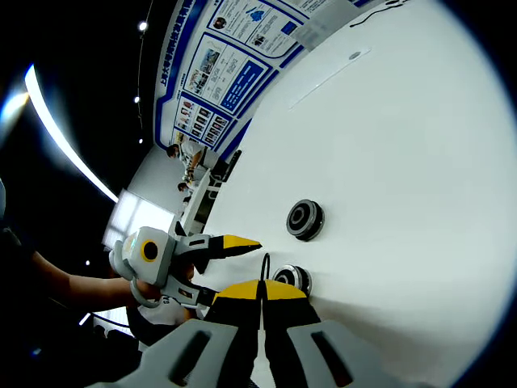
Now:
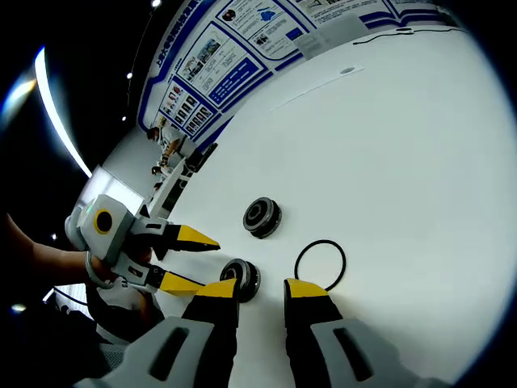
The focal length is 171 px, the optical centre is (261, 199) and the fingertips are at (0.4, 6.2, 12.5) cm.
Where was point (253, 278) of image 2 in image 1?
[304, 282]
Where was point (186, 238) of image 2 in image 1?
[231, 245]
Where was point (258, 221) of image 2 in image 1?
[302, 225]
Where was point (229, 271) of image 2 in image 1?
[280, 278]
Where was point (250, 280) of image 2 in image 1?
[302, 285]
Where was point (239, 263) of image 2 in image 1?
[289, 270]
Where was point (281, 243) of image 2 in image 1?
[329, 244]
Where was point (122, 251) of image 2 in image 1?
[170, 275]
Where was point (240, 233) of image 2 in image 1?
[284, 237]
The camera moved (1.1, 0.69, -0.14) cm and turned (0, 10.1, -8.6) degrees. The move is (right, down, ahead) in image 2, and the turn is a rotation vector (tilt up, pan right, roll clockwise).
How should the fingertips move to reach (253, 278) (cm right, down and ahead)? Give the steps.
Same point in image 1: (304, 282)
Lens distortion: too large to triangulate
Depth by eye ~ 14.2 cm
Right of the camera ~ -0.8 cm
Down from the camera ~ 7.1 cm
Offset = (right, down, depth) - fingertips = (-0.8, 7.1, 14.2) - (0.4, 6.2, 12.5) = (-1.2, 0.9, 1.7) cm
Is that point where the fingertips would close? no
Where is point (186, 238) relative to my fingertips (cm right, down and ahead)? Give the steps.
Same point in image 1: (231, 245)
Lens distortion: small
With the camera's turn undone = (231, 245) rotated by (0, -10.1, 8.6) degrees = (192, 240)
Disparity in x = 192 - 186 = 6 px, too small to triangulate
Depth by eye ~ 16.5 cm
Right of the camera ~ -8.0 cm
Down from the camera ~ 4.1 cm
Offset = (right, down, depth) - fingertips = (-8.0, 4.1, 16.5) - (0.4, 6.2, 12.5) = (-8.4, -2.1, 4.0) cm
Is that point where the fingertips would close? no
